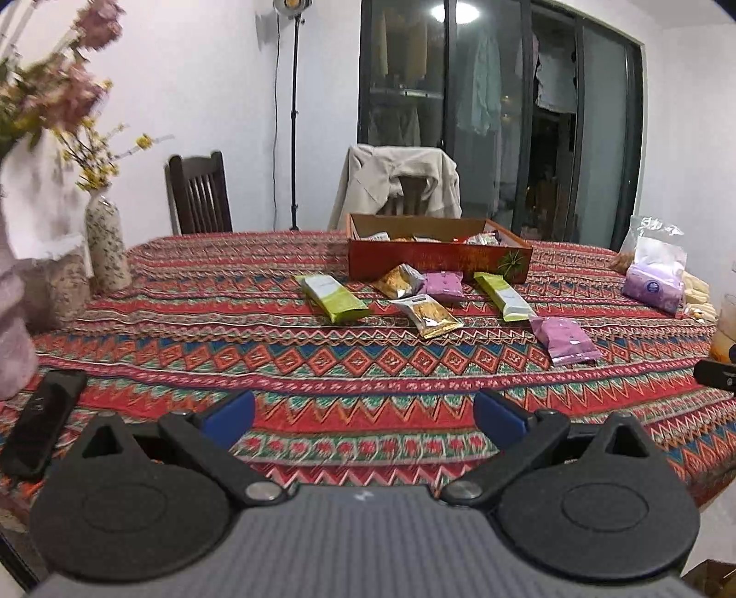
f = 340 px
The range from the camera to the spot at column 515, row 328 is 43.3 centimeters.
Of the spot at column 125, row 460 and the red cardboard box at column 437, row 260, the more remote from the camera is the red cardboard box at column 437, row 260.
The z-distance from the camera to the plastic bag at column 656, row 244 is 54.1 centimeters.
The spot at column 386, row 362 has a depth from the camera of 36.0 centimeters.
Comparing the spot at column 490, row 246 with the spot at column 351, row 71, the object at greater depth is the spot at column 351, row 71.
